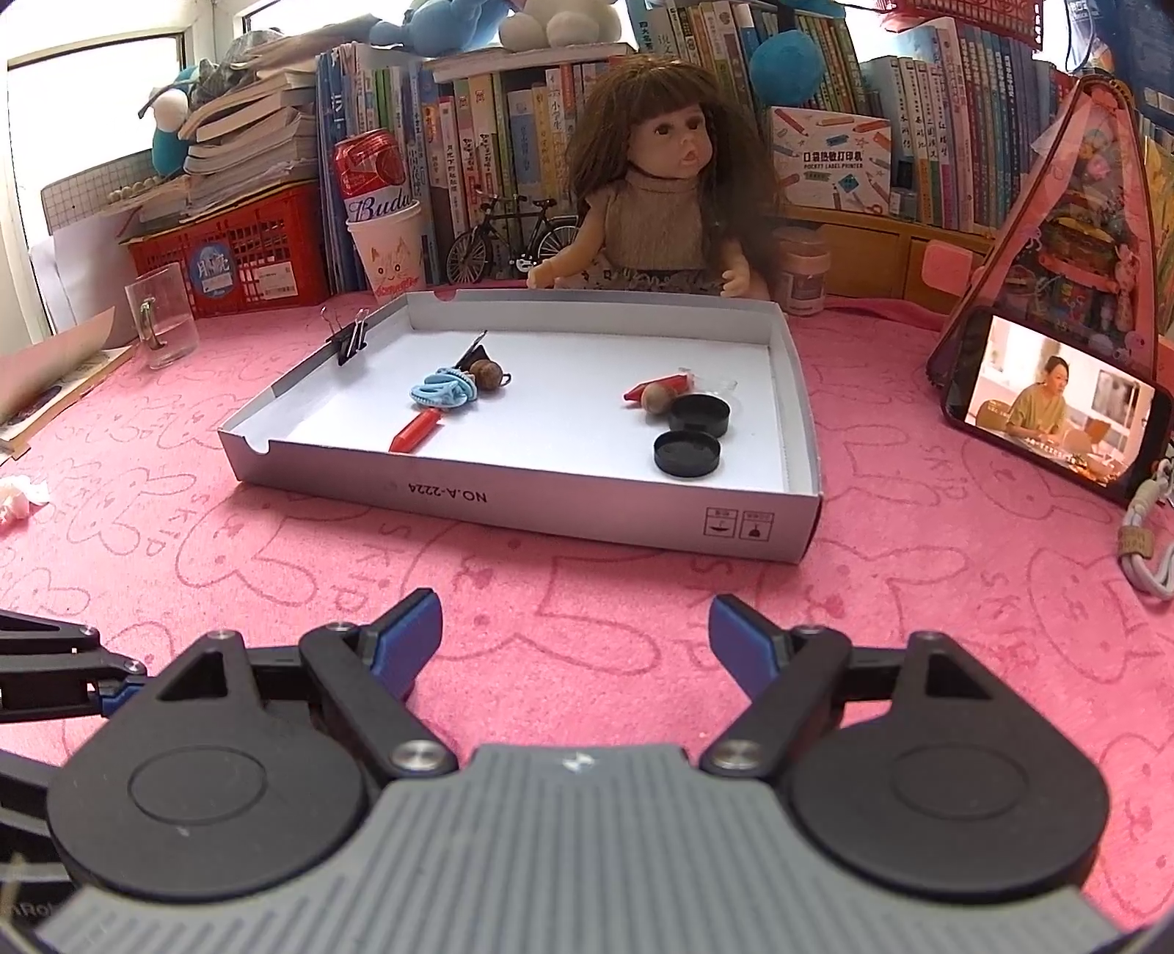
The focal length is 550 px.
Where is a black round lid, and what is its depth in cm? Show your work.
Pixel: (679, 452)
Endpoints: (654, 453), (720, 453)
Span in pixels = 720 − 654 = 66 px
Real span ≈ 3.4 cm
Depth = focal length × real span / span in pixels = 550 × 3.4 / 66 = 28.3 cm
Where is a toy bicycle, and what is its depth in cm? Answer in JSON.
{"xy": [470, 256], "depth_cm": 54.2}
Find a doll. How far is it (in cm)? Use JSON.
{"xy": [674, 187], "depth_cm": 39.0}
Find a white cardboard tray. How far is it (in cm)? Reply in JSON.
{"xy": [552, 452], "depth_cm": 28.3}
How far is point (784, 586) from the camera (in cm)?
20.2
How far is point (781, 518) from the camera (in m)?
0.198
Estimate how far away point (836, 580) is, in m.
0.202
